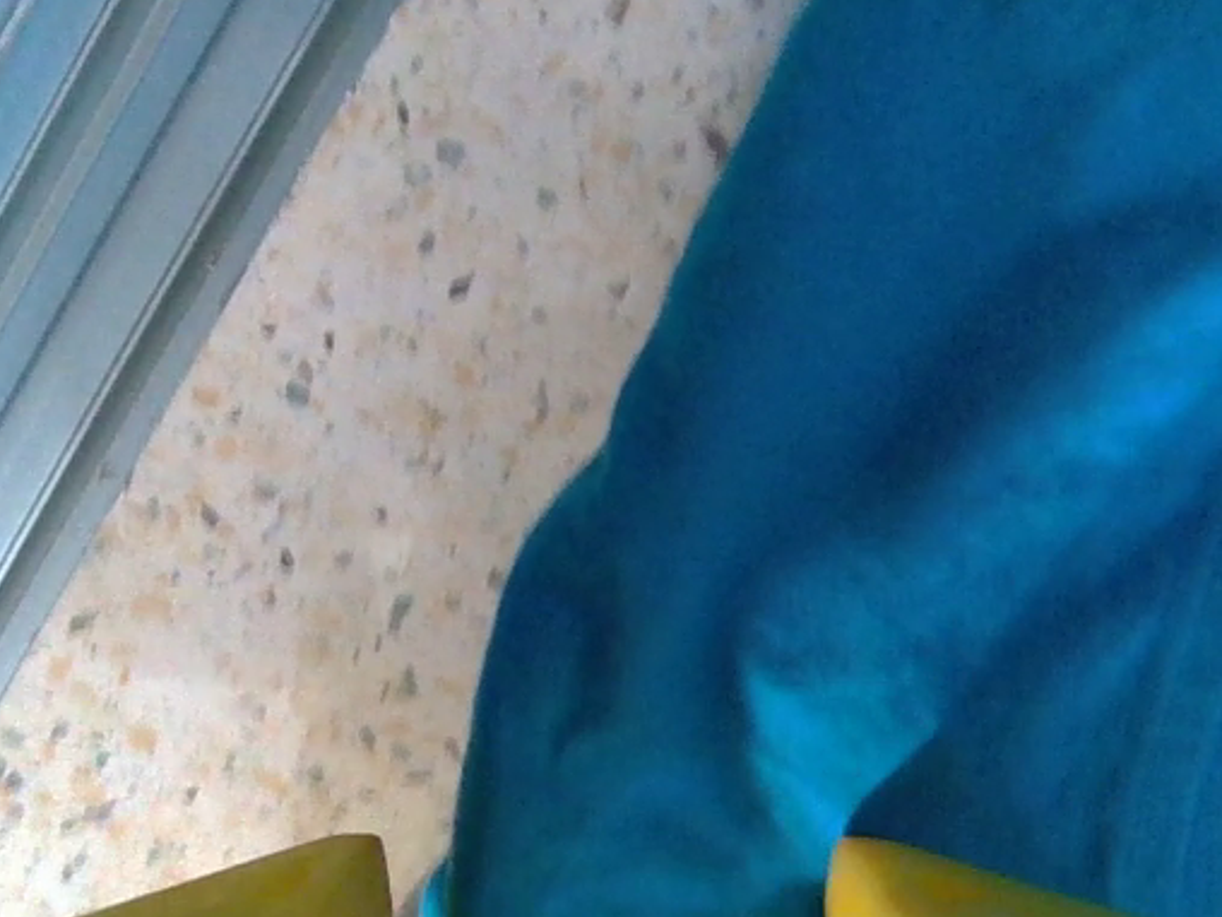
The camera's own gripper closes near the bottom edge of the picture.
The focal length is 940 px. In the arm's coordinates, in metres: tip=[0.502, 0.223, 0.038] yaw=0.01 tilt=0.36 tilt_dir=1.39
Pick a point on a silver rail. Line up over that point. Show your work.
Silver rail: pixel (39, 379)
Spot straight below the gripper: (599, 850)
Error right in the picture ~ -0.063 m
Error up in the picture ~ 0.052 m
Picture right, in the arm's axes = (cos(yaw), sin(yaw)) = (cos(0.01), sin(0.01)) = (1.000, 0.010)
Picture up, in the arm's axes = (-sin(yaw), cos(yaw)) = (-0.010, 1.000)
Move = error right * picture right + error up * picture up = -0.063 * (1.000, 0.010) + 0.052 * (-0.010, 1.000) = (-0.064, 0.051) m
New position = tip + move = (0.502, 0.223) + (-0.064, 0.051) = (0.438, 0.274) m
Length of the move = sqrt((-0.064)**2 + 0.051**2) = 0.082 m
Lined up to begin with (within 0.02 m)? 0.082 >= 0.02, so no
